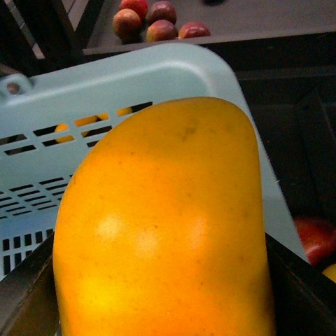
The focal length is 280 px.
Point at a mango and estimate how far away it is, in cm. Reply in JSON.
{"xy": [159, 211], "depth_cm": 6.4}
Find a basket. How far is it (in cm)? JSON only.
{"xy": [124, 77], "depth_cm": 16.2}
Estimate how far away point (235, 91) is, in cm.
14.9
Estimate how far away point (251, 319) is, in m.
0.07
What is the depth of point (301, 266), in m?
0.08
